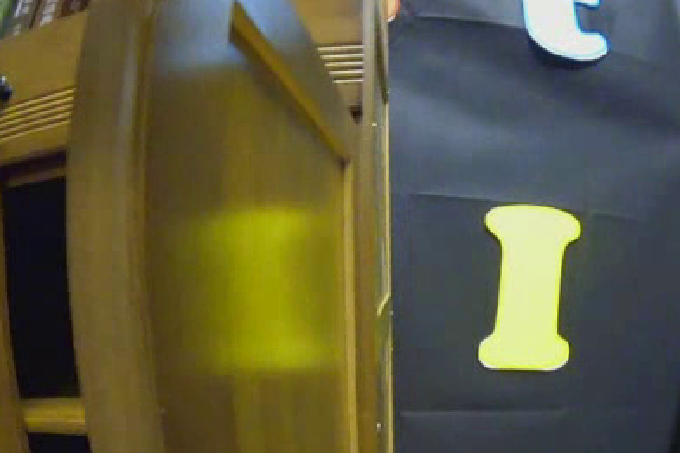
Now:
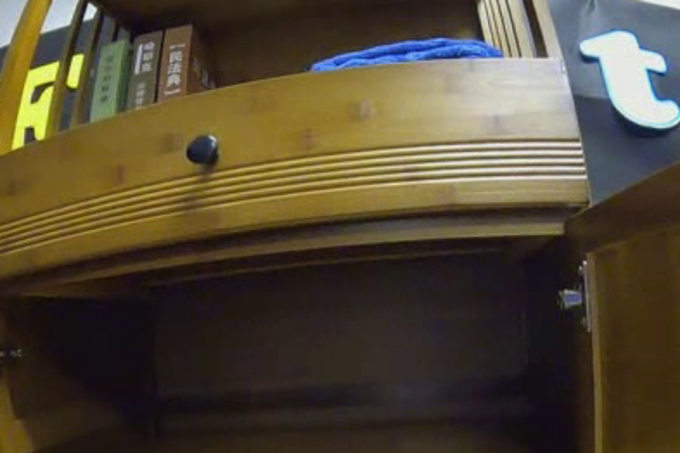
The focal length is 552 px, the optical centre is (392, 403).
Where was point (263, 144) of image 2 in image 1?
[50, 77]
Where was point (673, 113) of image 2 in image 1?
[599, 46]
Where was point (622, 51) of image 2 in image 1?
out of view
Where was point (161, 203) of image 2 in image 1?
out of view
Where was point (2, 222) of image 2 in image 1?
out of view
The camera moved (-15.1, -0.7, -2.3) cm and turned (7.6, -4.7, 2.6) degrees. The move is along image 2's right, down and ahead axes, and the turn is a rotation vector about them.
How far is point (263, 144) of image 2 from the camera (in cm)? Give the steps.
Same point in image 1: (50, 77)
Lens distortion: too large to triangulate
Depth by eye ≈ 36.8 cm
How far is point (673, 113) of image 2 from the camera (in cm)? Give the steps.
Same point in image 1: (599, 46)
Lens distortion: too large to triangulate
Depth by eye ≈ 89.6 cm
